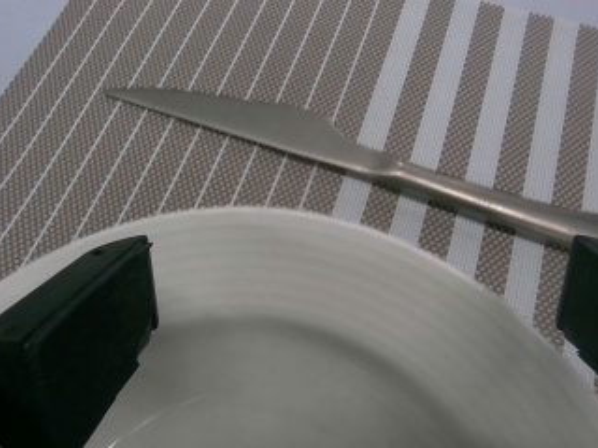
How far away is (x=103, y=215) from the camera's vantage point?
0.521ft

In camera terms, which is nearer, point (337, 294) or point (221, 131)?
point (337, 294)

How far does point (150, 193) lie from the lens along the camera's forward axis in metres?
0.16

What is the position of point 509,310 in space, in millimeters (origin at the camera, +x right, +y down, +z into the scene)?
(56, 23, 106)

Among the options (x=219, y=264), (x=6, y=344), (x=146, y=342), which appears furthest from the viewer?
(x=219, y=264)

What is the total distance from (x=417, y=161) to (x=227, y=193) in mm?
77

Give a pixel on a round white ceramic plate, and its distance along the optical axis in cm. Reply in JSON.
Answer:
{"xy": [314, 318], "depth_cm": 11.3}

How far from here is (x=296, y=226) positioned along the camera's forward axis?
11.5 cm

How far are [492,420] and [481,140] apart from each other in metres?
0.11

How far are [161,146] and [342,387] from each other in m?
0.12

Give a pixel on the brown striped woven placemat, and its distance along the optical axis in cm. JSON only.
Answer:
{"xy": [230, 55], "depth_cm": 18.3}

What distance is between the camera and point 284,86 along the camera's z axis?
177 mm

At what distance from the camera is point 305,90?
0.576 feet

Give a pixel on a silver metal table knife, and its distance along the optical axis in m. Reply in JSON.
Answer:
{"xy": [370, 165], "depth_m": 0.160}

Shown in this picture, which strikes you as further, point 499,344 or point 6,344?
point 499,344

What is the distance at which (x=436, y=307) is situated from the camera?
0.357ft

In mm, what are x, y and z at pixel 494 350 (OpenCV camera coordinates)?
(52, 34, 105)

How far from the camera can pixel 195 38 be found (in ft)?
0.61

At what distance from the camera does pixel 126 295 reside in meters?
0.08

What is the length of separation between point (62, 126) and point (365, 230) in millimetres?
138
